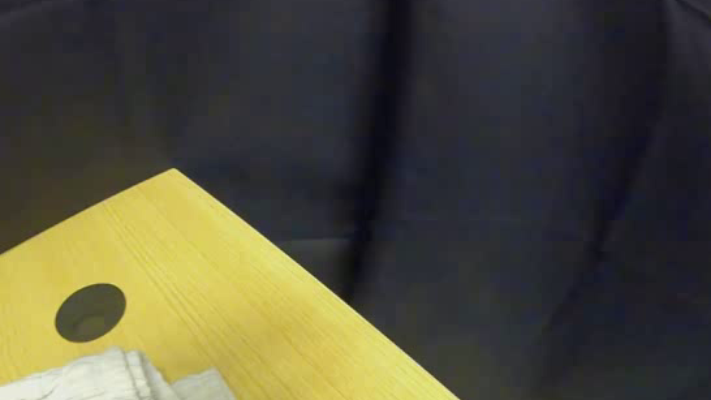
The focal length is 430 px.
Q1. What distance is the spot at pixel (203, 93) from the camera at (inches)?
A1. 12.7 inches

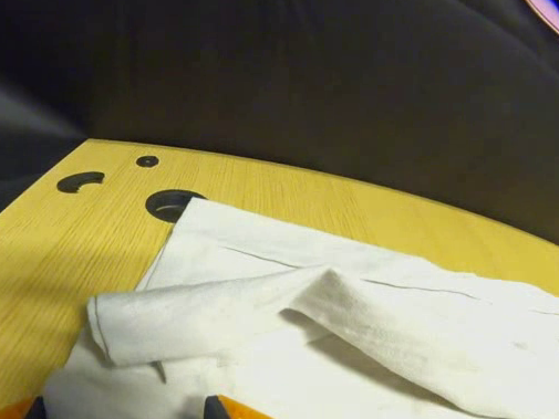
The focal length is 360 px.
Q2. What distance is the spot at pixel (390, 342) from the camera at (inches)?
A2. 6.3 inches

